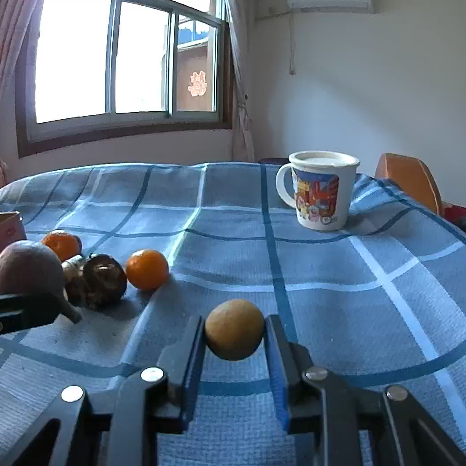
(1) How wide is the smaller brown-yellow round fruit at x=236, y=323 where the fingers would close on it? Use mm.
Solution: 25 mm
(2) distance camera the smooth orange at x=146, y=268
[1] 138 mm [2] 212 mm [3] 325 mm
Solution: 2
